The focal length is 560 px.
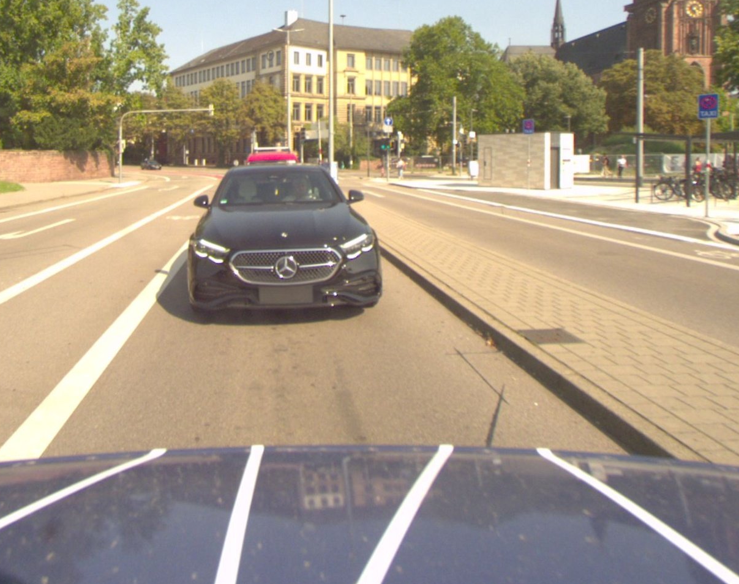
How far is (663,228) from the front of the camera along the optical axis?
1470 cm

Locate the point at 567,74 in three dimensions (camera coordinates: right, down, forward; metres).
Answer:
(25.46, -28.54, 75.55)

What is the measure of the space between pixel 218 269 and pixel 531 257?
6425mm

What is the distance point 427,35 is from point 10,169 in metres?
57.7

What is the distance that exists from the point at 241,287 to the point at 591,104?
80590 millimetres

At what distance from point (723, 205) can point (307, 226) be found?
67.1 feet

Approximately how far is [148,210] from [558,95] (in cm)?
6939

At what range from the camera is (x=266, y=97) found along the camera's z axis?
73.2 m

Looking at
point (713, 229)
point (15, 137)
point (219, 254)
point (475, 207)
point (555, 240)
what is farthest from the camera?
point (15, 137)

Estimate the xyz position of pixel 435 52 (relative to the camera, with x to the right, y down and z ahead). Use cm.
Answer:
(866, -3168, 7327)

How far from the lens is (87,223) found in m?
14.1

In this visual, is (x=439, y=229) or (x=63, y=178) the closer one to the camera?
(x=439, y=229)

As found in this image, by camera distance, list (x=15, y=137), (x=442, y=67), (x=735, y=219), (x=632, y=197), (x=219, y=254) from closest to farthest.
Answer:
(x=219, y=254), (x=735, y=219), (x=632, y=197), (x=15, y=137), (x=442, y=67)

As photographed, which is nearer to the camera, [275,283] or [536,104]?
[275,283]

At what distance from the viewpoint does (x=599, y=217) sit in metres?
17.0

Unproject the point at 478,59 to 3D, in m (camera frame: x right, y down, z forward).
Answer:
(13.73, -29.62, 71.20)

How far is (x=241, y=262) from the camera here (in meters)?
5.02

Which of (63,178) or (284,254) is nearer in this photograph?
(284,254)

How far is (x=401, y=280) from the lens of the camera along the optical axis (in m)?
7.61

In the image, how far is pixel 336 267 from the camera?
542 cm

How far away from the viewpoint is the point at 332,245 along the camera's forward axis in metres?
5.34

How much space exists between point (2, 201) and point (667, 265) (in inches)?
868

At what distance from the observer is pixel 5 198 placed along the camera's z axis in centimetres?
2084
